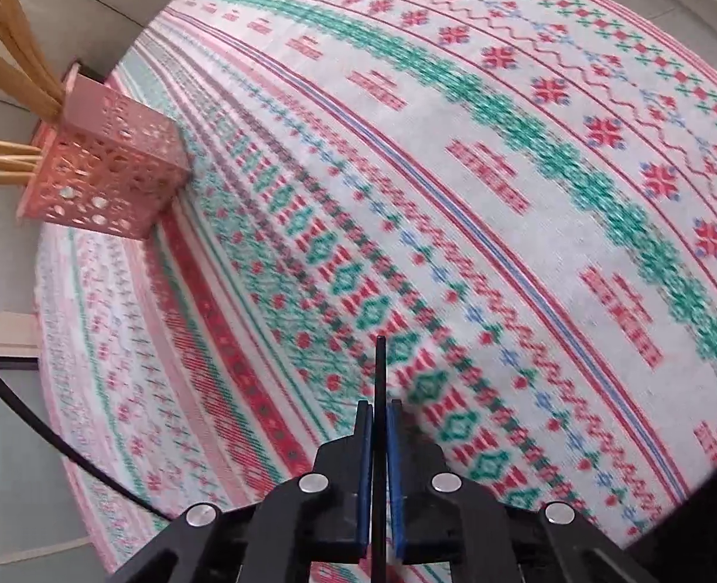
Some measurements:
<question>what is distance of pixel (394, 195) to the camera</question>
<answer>approx. 0.132 metres</answer>
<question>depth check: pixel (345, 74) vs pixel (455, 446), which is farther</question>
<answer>pixel (345, 74)</answer>
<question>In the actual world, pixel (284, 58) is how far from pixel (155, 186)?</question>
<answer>approx. 0.106 metres</answer>
